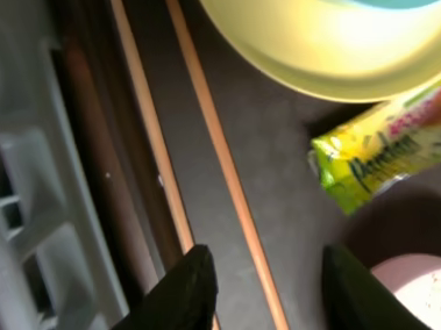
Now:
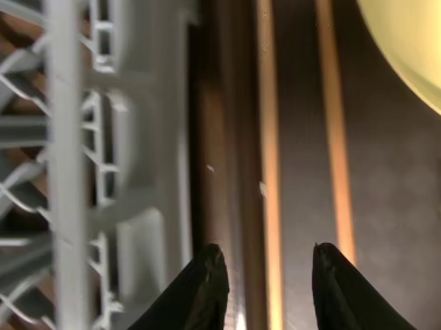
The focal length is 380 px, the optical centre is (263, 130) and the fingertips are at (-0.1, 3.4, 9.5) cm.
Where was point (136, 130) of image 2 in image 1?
[26, 160]
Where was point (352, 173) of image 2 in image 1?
[231, 148]
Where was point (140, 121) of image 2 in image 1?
[27, 151]
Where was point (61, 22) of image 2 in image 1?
out of view
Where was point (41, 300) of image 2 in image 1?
out of view
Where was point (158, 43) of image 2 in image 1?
[27, 77]
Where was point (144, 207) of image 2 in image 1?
[55, 225]
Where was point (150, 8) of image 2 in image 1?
[10, 47]
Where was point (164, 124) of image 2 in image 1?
[52, 148]
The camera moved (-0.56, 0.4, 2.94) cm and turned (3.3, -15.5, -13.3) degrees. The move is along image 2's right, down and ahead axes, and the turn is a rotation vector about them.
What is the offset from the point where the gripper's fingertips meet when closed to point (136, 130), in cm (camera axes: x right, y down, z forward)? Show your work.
Same point in image 1: (26, 160)
Lens distortion: small, but the parallax is too slight for a reliable depth
Depth: about 12.6 cm
Right of the camera = (x - centre x) * depth / focal length = (136 - 263) * 12.6 / 380 = -4.2 cm
Down from the camera = (y - centre y) * depth / focal length = (130 - 130) * 12.6 / 380 = 0.0 cm
Offset = (right, down, depth) - fingertips = (-4.2, 0.0, 12.6) - (-0.1, 3.4, 9.5) = (-4.1, -3.4, 3.1) cm
Between the fingers? no
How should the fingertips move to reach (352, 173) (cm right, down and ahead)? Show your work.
Same point in image 1: (231, 148)
Lens distortion: small
Corrected for the turn = (231, 148) rotated by (-3.3, 15.5, 13.3) degrees = (328, 174)
Parallax in x = 328 - 352 = -24 px
Pixels from centre = 328 - 263 = 65 px
Depth = (focal length * move right - pixels from centre * move ahead) / parallax = (380 * (-0.56) - 65 * 2.94) / (-24) = (-212.8 - 191.1) / (-24) = -403.9 / (-24) = 16.8 cm
Right of the camera = (x - centre x) * depth / focal length = (352 - 263) * 16.8 / 380 = 3.9 cm
Down from the camera = (y - centre y) * depth / focal length = (173 - 130) * 16.8 / 380 = 1.9 cm
Offset = (right, down, depth) - fingertips = (3.9, 1.9, 16.8) - (-0.1, 3.4, 9.5) = (4.0, -1.5, 7.3) cm
Between the fingers? no
